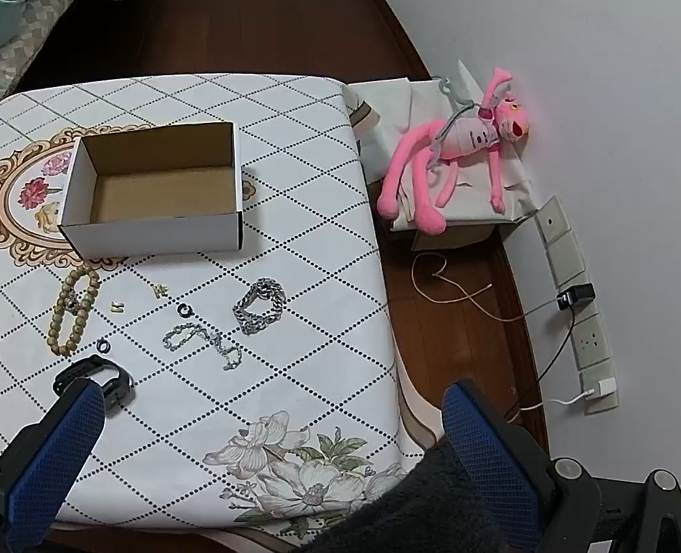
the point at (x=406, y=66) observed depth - 1.35 m.
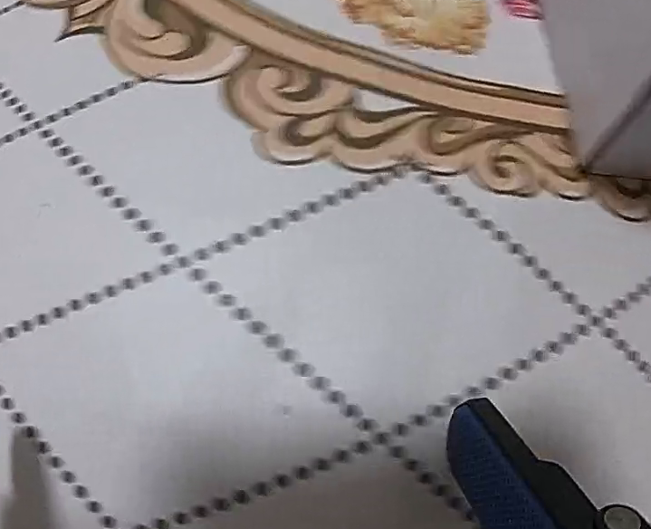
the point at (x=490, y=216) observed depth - 0.14 m.
